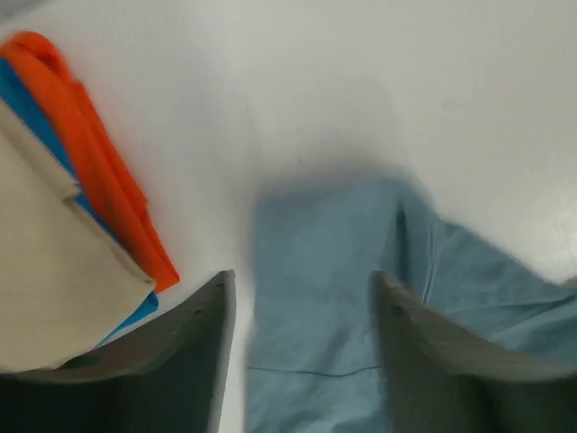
* **distance from camera to pixel [412, 343]:** 8.3 cm
* **pixel [415, 361] compared to pixel [291, 26], nearer:** pixel [415, 361]
* **measured depth of pixel [497, 338]:** 28.3 cm
